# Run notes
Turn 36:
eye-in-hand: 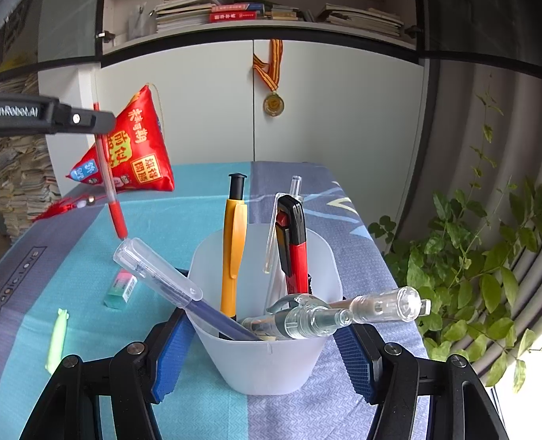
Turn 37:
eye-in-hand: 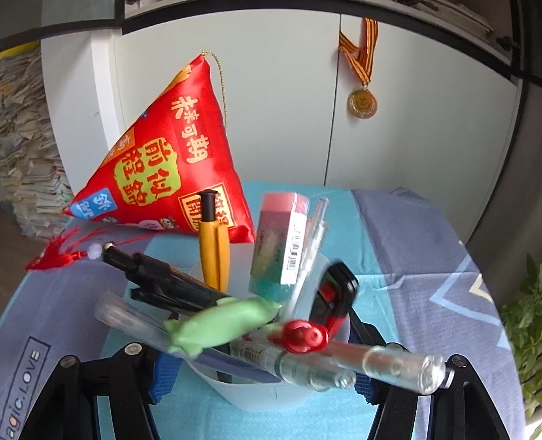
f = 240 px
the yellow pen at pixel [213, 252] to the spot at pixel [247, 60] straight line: 0.469 m.
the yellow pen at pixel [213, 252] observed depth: 0.104 m.
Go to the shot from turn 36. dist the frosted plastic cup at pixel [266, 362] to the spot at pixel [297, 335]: 0.023 m.
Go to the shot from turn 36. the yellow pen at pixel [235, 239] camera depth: 0.122 m.
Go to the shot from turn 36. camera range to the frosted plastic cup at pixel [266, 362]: 0.099 m.
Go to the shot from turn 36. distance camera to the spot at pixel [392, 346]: 0.074 m.
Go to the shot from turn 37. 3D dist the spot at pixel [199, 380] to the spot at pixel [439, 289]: 0.242 m.
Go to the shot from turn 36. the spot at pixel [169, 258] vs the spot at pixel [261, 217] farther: The spot at pixel [261, 217].
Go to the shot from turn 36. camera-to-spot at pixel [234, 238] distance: 0.121 m.
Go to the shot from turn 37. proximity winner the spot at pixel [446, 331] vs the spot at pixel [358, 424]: The spot at pixel [358, 424].
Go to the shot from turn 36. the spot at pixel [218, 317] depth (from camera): 0.102 m.
